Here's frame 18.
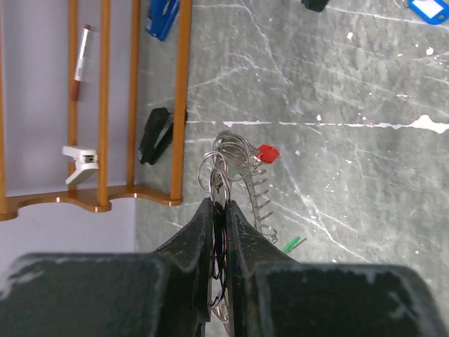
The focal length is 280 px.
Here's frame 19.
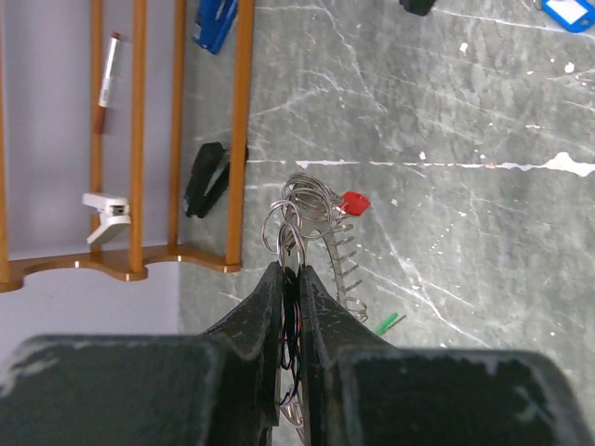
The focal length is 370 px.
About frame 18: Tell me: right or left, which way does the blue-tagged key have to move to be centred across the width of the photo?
Left
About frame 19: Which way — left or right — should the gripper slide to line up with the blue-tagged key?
Right
